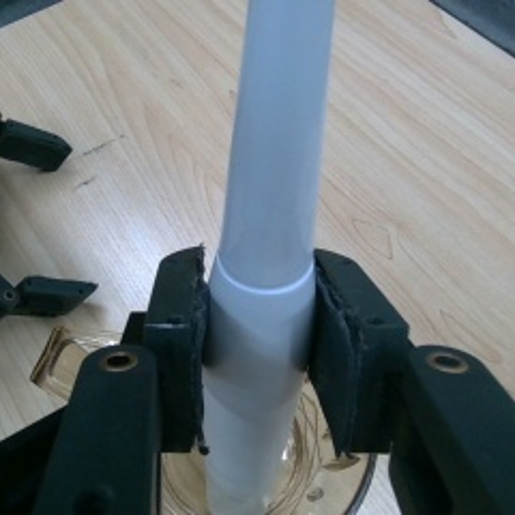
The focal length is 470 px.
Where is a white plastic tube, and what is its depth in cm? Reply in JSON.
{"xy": [275, 162], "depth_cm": 7.4}
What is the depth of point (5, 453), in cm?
6.1
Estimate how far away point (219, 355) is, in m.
0.093
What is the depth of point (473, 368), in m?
0.069
